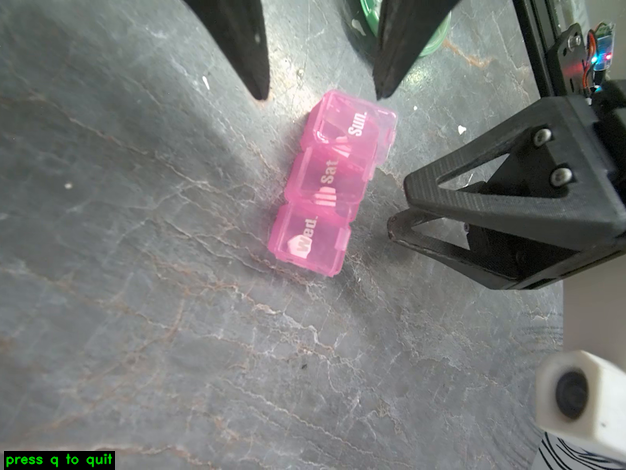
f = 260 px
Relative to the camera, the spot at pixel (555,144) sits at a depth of 11.1 cm.
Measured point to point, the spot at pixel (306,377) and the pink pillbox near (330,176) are 11.4 cm apart.
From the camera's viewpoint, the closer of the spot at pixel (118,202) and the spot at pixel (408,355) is the spot at pixel (118,202).
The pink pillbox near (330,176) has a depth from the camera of 13.9 cm.
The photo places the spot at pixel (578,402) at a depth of 10.5 cm.
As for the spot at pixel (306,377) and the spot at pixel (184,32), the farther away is the spot at pixel (306,377).
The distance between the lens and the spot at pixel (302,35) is 15.2 cm.
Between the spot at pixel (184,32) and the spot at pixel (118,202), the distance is 7.9 cm.
